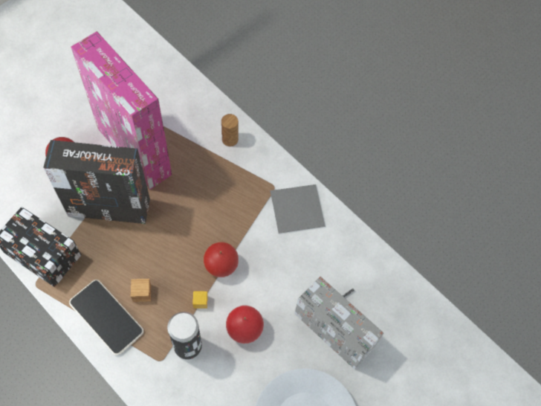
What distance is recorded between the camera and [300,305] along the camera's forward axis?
134.2 cm

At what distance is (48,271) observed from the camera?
1.353 m

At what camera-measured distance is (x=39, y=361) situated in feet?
6.724

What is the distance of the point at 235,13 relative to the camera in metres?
2.614

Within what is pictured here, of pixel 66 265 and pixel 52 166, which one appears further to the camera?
pixel 66 265

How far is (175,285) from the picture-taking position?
4.673ft

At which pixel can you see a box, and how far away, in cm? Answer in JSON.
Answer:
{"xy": [37, 246], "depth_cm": 136.9}

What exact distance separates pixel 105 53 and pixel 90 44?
0.034 m

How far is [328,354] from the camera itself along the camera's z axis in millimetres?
1380

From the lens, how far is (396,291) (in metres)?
1.439

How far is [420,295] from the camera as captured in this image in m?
1.437

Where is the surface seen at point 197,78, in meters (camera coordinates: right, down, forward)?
(-0.164, -0.279, 1.641)

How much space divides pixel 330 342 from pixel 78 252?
0.516 metres

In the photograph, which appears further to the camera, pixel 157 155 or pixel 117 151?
pixel 157 155

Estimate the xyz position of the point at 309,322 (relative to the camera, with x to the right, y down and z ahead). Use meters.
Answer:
(0.073, 0.224, 1.375)

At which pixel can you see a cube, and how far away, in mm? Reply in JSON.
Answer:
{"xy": [140, 290], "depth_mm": 1382}

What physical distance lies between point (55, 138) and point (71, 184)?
19.5cm

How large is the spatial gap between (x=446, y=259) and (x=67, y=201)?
1.249m

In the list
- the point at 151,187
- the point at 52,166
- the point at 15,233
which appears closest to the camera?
the point at 52,166
